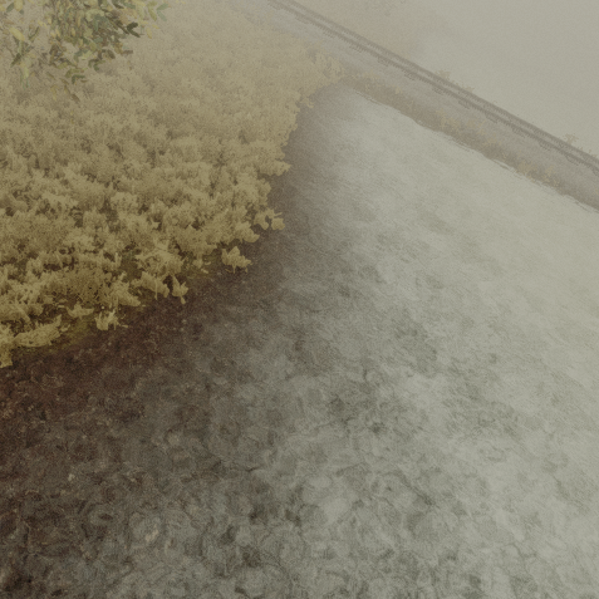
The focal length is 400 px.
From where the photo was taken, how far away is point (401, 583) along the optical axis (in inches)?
210

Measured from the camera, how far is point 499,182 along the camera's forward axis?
16336 millimetres

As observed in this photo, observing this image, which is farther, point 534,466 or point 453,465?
point 534,466

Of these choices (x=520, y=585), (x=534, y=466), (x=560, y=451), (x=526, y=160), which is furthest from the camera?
(x=526, y=160)

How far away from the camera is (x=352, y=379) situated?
22.9 ft

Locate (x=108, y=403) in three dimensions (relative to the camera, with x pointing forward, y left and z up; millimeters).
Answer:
(5201, 2461, -1326)

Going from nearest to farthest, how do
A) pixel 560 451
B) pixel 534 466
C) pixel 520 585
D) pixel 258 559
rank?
pixel 258 559
pixel 520 585
pixel 534 466
pixel 560 451

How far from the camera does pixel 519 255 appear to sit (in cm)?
1275

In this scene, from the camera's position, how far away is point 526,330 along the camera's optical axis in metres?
10.1

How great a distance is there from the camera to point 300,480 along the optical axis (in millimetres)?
5607

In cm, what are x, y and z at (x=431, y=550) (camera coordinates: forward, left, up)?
(575, -180, -342)

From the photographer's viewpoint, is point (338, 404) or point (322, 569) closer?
point (322, 569)

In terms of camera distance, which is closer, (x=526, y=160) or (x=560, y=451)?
(x=560, y=451)

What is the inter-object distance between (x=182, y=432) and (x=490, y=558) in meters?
4.74

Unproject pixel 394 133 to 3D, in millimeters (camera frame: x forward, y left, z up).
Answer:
(15124, -3638, 6379)

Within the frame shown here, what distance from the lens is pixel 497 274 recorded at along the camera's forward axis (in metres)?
11.4

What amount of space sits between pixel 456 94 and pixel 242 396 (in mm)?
18217

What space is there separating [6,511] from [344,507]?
12.9ft

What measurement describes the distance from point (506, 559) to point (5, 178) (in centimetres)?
957

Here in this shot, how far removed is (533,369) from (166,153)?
30.7 feet

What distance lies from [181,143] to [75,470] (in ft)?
21.2

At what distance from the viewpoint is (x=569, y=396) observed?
915cm
